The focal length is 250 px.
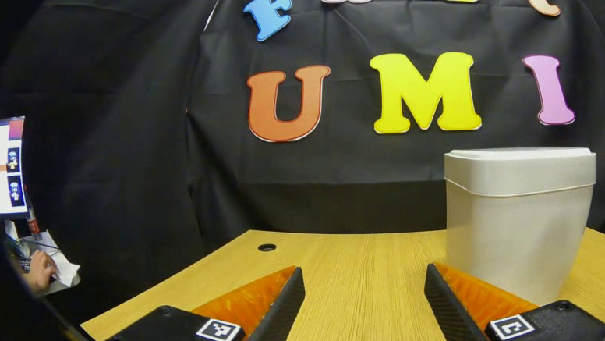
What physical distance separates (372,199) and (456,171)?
0.408 metres

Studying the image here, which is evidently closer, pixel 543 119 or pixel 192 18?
pixel 543 119

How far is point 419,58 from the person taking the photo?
648 mm

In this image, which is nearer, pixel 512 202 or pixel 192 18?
pixel 512 202

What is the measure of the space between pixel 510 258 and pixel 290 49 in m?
0.882

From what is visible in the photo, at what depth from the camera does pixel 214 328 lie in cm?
7.4

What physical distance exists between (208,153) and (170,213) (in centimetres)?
27.7

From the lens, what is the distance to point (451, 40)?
612mm

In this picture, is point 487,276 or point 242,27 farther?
point 242,27

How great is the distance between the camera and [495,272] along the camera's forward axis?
0.204 meters

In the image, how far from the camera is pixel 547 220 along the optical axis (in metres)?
0.169

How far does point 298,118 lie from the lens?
770 millimetres

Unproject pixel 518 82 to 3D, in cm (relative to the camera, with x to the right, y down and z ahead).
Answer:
(68.2, -34.2, 53.8)

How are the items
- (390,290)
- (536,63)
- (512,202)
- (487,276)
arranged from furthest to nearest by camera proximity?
(536,63), (390,290), (487,276), (512,202)

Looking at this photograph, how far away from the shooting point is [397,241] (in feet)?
1.934

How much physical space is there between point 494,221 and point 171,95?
967 mm

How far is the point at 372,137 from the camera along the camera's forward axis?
2.281ft

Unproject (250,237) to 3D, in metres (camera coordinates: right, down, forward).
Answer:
(-0.161, 0.220, 0.704)

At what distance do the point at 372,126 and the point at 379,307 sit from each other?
1.799 feet

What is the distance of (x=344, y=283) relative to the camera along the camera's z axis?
42.7 cm

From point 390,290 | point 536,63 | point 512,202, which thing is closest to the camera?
point 512,202

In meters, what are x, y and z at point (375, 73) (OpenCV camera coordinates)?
(0.212, -0.344, 0.696)

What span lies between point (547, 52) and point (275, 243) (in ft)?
3.872
